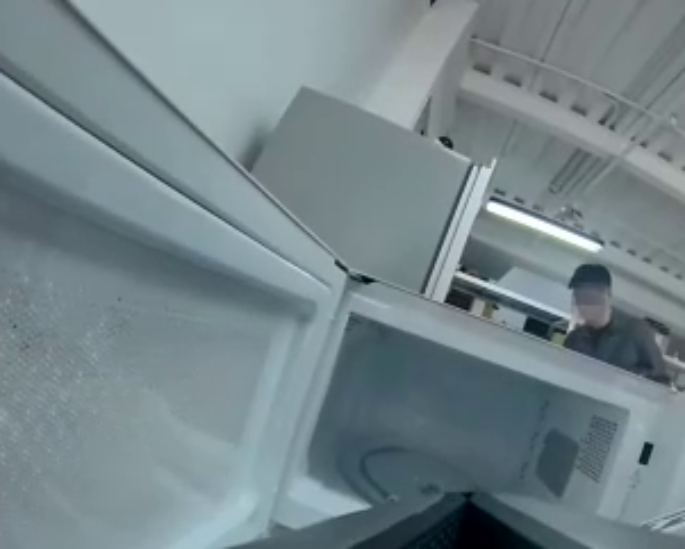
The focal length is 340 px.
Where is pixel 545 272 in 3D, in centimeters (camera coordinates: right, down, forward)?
(197.7, -7.9, 303.3)

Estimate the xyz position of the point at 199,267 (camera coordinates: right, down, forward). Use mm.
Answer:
(-57, -4, 146)

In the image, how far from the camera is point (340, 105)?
2.736 feet

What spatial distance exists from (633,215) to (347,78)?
8.625ft

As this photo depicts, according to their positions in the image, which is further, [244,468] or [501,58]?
[501,58]

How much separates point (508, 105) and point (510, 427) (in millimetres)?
2189

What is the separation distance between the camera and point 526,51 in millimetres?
1734

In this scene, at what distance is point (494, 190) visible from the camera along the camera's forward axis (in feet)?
10.774

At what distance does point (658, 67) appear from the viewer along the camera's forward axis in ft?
4.040

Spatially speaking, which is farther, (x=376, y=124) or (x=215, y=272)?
(x=376, y=124)

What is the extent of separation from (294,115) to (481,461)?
82.8 cm

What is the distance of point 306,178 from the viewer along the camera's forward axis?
2.645 feet

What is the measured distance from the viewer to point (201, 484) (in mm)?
178

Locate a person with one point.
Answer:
(601, 326)

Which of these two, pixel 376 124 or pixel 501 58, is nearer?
pixel 376 124

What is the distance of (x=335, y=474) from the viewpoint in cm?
32.6

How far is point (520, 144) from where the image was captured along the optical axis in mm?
2465

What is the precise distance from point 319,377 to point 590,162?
9.118 ft
